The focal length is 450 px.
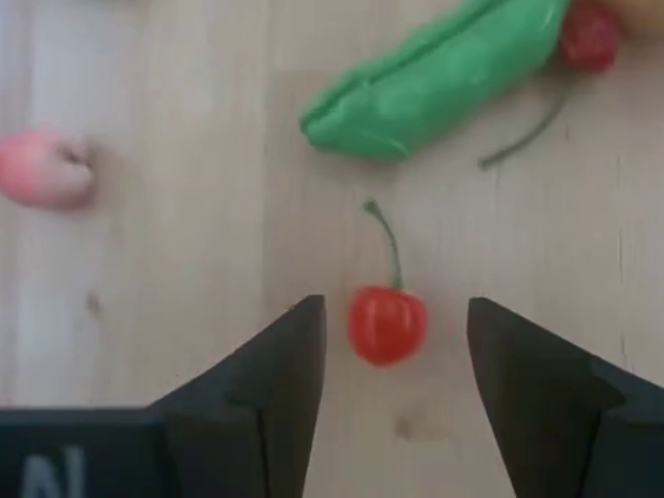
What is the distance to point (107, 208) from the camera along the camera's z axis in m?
0.174

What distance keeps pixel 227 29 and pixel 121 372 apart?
0.441 ft

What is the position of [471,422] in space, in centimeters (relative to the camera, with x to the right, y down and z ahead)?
(4.8, 5.9, 14.9)

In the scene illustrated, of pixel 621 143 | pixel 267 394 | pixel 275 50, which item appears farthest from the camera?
pixel 275 50

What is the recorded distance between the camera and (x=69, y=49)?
0.180 meters

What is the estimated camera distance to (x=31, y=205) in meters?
0.162

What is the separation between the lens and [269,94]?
0.548ft

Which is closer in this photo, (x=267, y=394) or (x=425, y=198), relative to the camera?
(x=267, y=394)

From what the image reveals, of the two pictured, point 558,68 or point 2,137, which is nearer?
point 558,68

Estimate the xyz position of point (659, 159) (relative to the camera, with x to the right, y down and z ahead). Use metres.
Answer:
(0.113, -0.031, 0.145)

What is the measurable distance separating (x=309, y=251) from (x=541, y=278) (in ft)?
0.267

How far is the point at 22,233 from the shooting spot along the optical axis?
0.178 metres

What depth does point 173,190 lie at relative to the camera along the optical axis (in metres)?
0.170

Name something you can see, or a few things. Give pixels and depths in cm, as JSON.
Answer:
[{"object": "red cherry", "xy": [386, 323], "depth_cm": 13.6}]

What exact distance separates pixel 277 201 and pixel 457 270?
0.069 metres

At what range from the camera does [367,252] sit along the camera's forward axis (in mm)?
158

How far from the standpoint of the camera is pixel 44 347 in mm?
174

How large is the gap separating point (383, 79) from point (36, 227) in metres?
0.143
